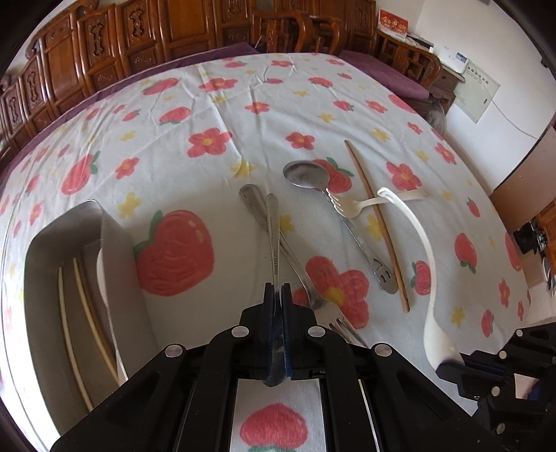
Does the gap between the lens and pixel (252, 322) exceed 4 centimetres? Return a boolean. True
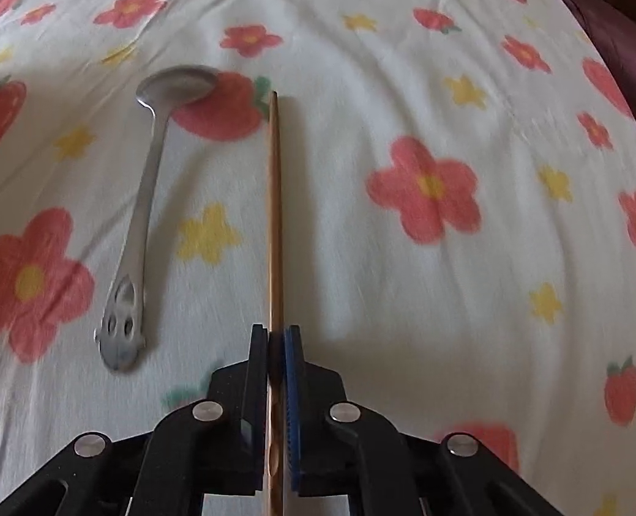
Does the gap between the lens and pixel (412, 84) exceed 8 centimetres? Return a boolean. True
